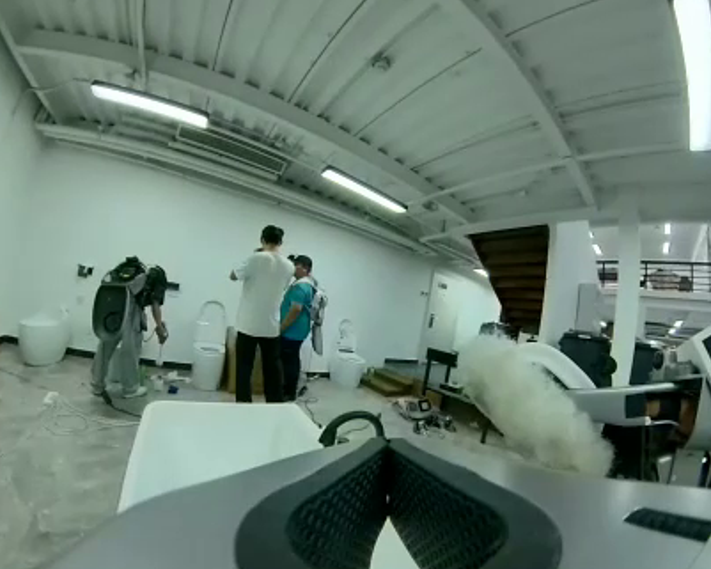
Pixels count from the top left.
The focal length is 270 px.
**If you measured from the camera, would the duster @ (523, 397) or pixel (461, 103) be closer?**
The duster @ (523, 397), I think.

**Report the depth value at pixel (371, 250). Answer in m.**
The depth is 5.069m.

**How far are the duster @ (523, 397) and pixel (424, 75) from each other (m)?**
The distance is about 2.408m.

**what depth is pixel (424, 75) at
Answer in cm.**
It's about 181.1cm away.

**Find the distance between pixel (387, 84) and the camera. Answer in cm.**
About 200.0cm.

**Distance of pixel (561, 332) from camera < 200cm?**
No.

